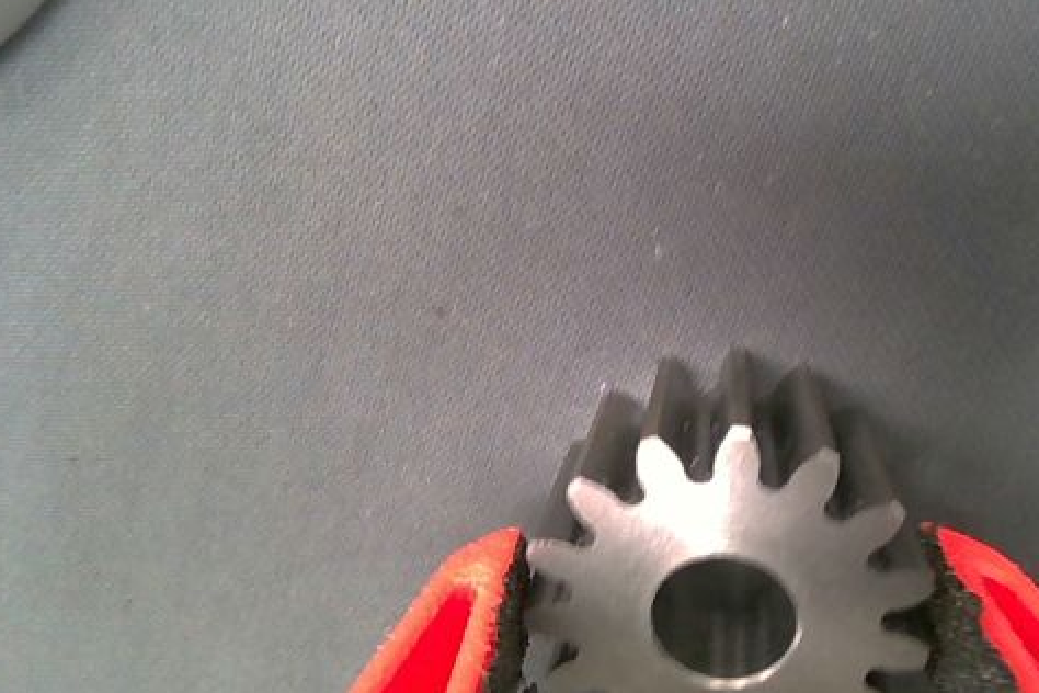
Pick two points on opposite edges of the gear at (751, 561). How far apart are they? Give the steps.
True size ~ 3.6 cm
Opposite edges: (562, 642), (894, 500)
Size in pixels = sqrt((894 - 562)**2 + (642 - 500)**2) = 361 px
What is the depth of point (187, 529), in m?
0.12
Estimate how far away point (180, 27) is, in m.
0.10
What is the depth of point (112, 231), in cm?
10.8
